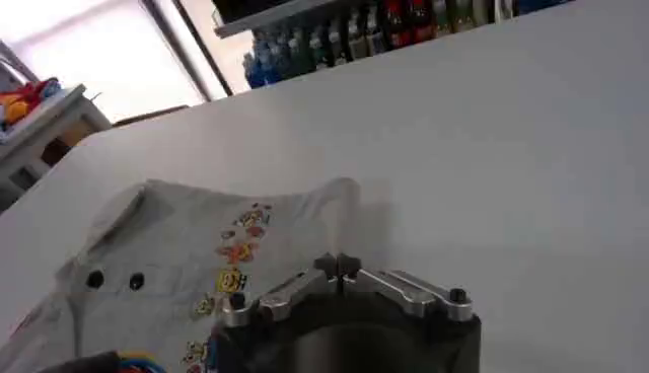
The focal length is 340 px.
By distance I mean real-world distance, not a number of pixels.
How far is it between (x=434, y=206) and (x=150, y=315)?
9.24 inches

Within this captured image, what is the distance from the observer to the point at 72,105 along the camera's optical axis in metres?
1.048

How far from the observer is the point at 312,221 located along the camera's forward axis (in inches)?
10.86

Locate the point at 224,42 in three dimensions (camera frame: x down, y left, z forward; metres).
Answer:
(-0.876, 0.605, 1.943)

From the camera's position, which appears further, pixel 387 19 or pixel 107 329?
pixel 387 19

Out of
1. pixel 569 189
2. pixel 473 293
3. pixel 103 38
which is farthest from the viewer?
pixel 103 38

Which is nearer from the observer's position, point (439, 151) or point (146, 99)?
point (439, 151)

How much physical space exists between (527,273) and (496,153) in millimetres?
107

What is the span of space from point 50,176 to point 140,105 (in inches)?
84.88

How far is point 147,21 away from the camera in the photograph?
1962mm

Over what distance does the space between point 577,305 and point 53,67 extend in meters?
3.100

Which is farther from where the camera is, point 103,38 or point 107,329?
point 103,38

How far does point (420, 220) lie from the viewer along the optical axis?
0.244 m

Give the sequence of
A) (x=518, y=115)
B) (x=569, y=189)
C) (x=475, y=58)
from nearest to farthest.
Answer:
1. (x=569, y=189)
2. (x=518, y=115)
3. (x=475, y=58)

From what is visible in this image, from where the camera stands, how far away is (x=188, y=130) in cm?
49.6

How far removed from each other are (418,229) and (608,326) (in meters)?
0.113

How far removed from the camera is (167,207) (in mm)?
340

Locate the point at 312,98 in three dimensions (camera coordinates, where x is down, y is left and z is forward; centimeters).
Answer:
(-12.0, 2.0, 43.0)

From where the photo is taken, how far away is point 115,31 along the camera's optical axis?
204.5 centimetres

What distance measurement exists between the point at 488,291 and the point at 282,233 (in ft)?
0.515

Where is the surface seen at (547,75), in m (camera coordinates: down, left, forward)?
(-0.108, -0.202, 0.307)

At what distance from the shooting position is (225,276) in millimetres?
264

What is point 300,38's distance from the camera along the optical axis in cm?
124.4
